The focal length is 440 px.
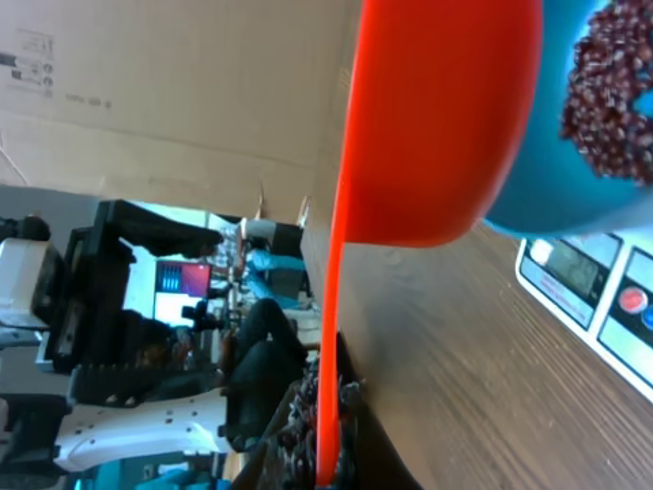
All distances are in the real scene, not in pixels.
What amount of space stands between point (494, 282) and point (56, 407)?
502 mm

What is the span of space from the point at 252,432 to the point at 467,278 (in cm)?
29.5

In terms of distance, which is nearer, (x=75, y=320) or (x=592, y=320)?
(x=592, y=320)

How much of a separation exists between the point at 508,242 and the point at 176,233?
25.2 centimetres

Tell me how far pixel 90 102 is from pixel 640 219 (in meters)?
0.893

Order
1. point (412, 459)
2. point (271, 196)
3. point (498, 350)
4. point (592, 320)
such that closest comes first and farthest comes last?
point (592, 320), point (498, 350), point (412, 459), point (271, 196)

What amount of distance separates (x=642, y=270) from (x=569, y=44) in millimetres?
122

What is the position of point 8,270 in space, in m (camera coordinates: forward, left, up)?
(0.241, 0.172, -0.014)

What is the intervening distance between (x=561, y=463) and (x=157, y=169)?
0.851 metres

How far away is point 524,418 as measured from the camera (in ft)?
0.971

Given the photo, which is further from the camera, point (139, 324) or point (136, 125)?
point (136, 125)

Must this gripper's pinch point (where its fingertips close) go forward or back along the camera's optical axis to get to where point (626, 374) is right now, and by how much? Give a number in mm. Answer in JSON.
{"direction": "forward", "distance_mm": 118}

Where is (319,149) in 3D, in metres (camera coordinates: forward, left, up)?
(0.956, 0.015, 0.208)

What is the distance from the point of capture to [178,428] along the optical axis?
50.1cm

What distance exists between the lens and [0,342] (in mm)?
323

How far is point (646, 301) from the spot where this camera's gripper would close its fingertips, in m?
0.183

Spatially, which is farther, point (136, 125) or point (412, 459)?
point (136, 125)

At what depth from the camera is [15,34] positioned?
740 mm

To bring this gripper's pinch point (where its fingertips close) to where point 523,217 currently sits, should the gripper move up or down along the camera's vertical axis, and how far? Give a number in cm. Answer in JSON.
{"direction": "up", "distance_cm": 4.6}

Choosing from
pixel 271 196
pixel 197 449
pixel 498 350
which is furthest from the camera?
pixel 271 196

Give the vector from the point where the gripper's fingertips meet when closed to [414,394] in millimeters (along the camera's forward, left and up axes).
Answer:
(353, -88, -117)

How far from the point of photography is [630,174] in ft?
0.623

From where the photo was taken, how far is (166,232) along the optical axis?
0.330m

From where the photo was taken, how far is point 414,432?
438 millimetres

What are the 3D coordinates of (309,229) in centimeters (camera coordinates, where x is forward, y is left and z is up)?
(100.3, 3.7, 3.6)

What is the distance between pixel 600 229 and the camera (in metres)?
0.143

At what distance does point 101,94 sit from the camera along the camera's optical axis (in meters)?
0.810
